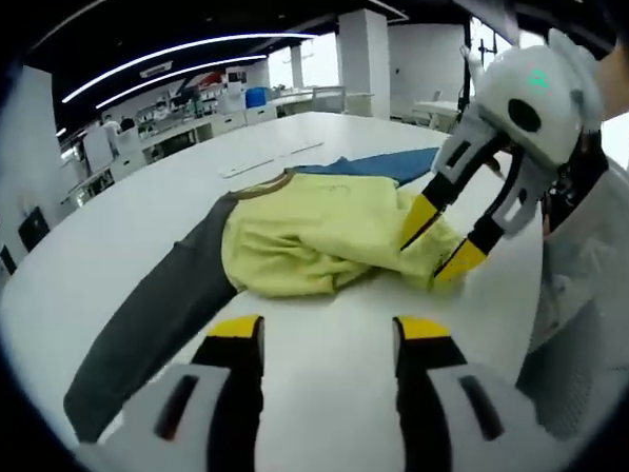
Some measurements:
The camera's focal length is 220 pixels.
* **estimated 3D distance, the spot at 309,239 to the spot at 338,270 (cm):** 4.2
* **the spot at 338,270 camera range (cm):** 19.9
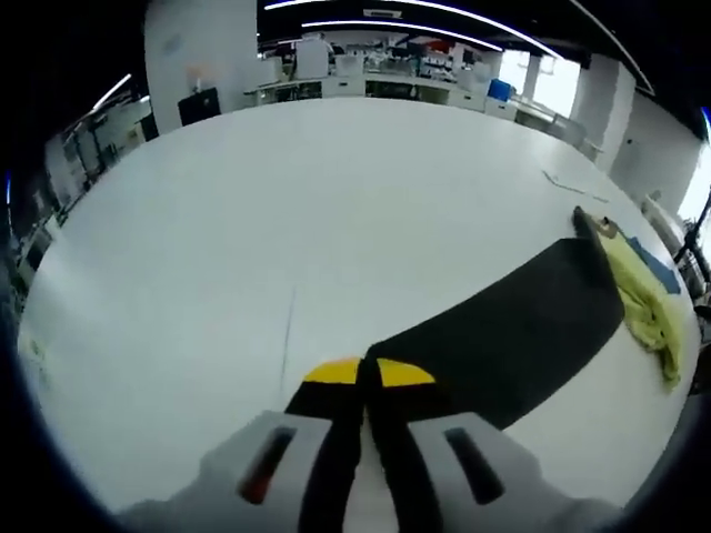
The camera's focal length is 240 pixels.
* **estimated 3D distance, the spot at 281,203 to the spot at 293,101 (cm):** 75.2
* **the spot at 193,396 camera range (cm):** 10.9
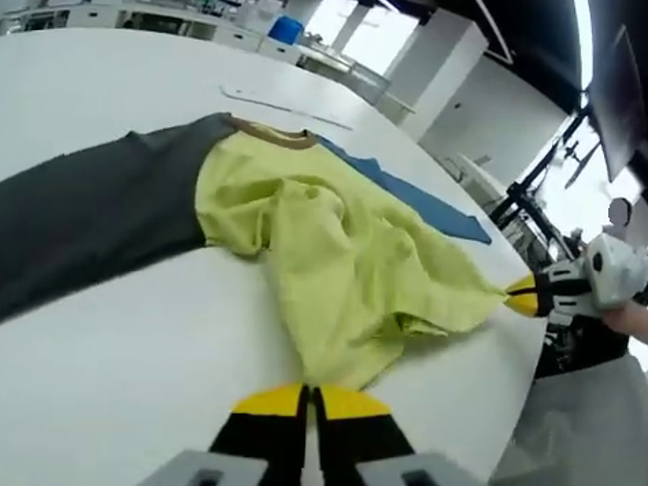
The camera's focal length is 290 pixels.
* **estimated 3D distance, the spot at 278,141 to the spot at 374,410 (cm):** 32.1
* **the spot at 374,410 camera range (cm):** 8.4
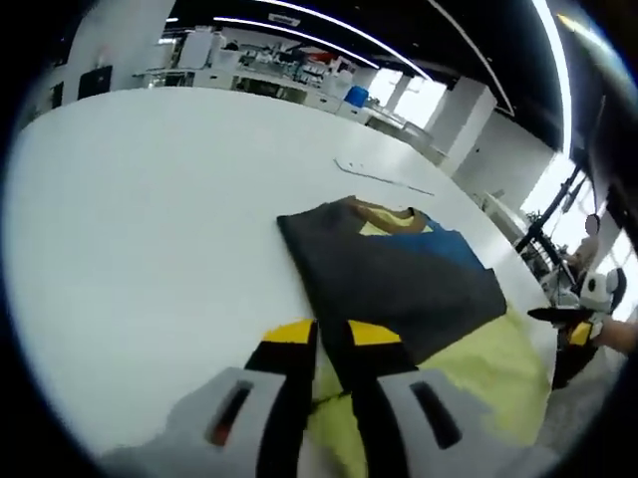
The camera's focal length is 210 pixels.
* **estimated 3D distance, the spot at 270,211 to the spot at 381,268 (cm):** 12.5
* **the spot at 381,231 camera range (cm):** 25.3
